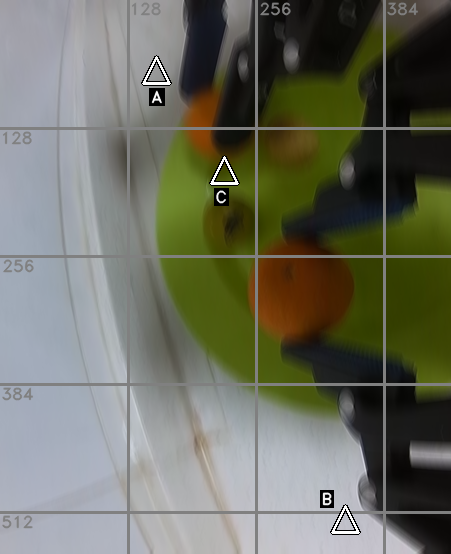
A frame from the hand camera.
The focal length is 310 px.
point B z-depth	13.3 cm.
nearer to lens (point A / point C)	Point C.
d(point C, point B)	23.0 cm.
